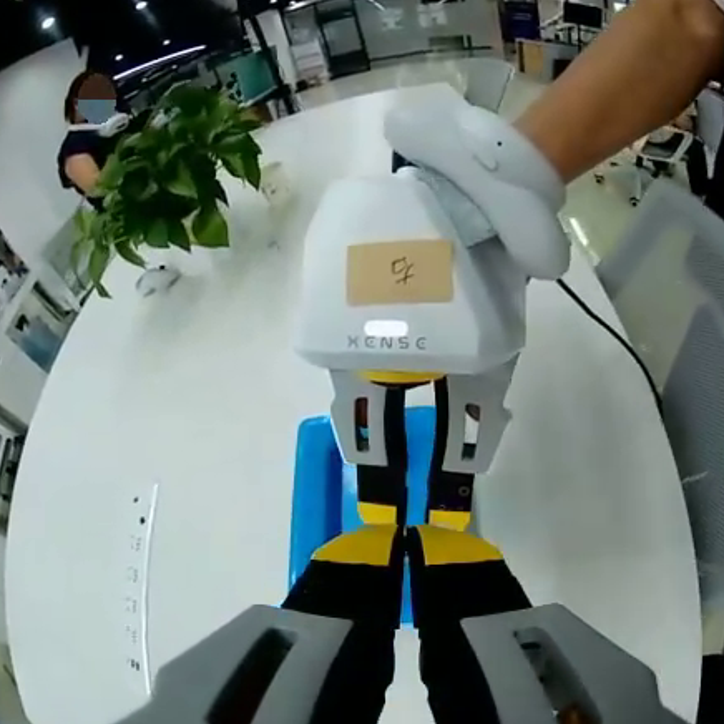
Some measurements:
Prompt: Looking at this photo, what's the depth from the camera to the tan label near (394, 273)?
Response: 8.0 cm

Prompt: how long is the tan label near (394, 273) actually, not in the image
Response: 2.5 cm

